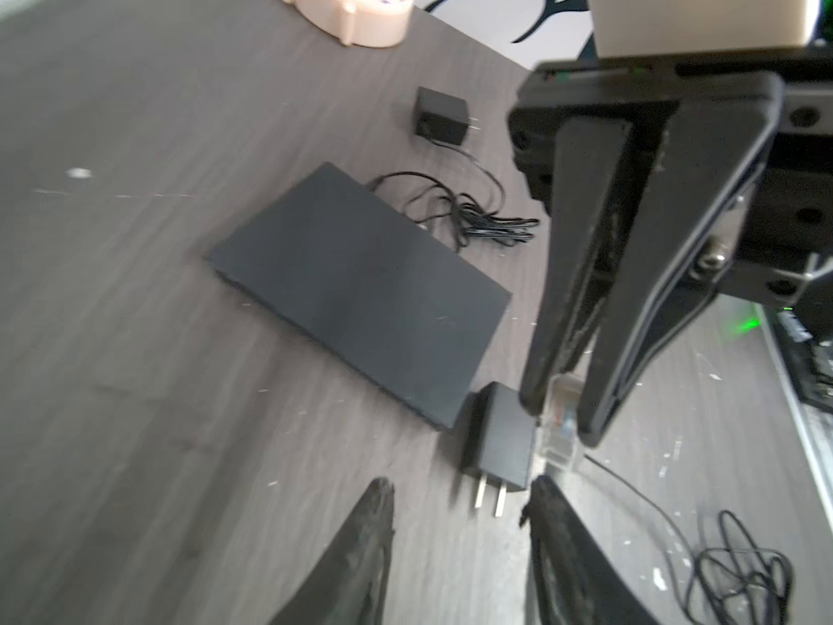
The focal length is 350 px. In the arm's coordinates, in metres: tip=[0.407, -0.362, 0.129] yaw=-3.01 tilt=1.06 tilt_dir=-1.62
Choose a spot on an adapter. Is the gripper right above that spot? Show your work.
Adapter: pixel (501, 435)
Spot straight below the gripper: (390, 519)
Gap right in the image ~ 0.056 m
Gap up in the image ~ 0.039 m
Image right, in the arm's axes = (cos(yaw), sin(yaw)) = (cos(-3.01), sin(-3.01)) = (-0.991, -0.131)
Image up, in the arm's axes = (-sin(yaw), cos(yaw)) = (0.131, -0.991)
Move = gap right * image right + gap up * image up = 0.056 * (-0.991, -0.131) + 0.039 * (0.131, -0.991) = (-0.050, -0.046) m
New position = tip + move = (0.407, -0.362) + (-0.050, -0.046) = (0.357, -0.408) m
Length of the move = sqrt((-0.050)**2 + (-0.046)**2) = 0.068 m
Lined up (within 0.02 m)? 0.068 >= 0.02, so no
